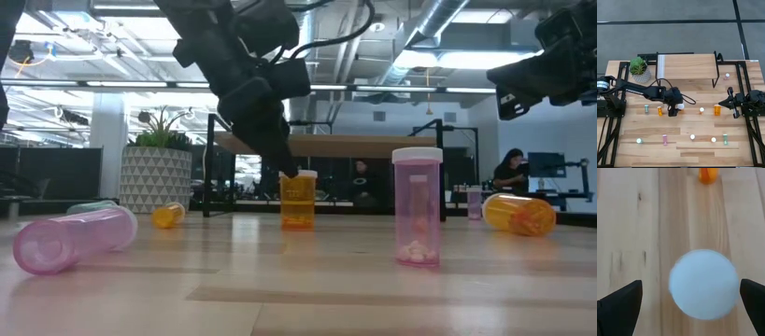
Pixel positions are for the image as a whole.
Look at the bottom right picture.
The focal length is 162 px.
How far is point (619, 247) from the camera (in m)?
0.182
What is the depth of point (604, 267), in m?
0.177
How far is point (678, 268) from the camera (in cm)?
10.8
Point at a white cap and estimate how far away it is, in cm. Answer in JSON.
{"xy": [703, 284], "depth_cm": 10.4}
